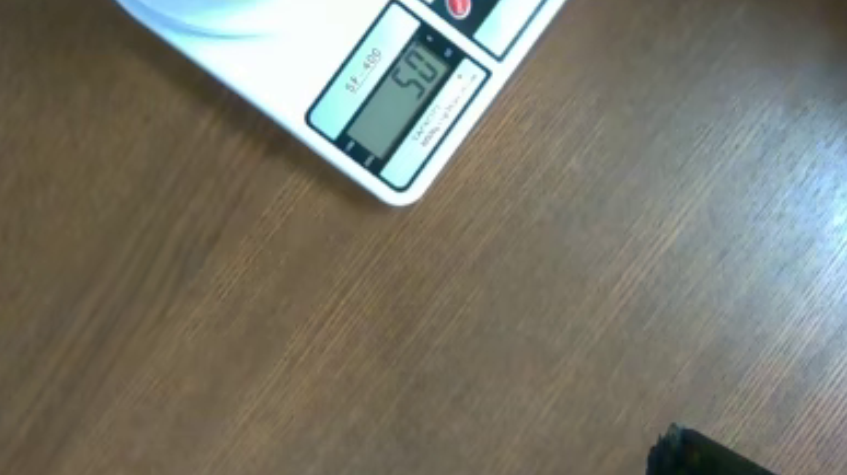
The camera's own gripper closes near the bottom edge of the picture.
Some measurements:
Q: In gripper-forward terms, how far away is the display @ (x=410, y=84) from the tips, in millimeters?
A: 234 mm
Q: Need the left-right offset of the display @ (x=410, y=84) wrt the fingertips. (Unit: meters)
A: right: 0.037 m
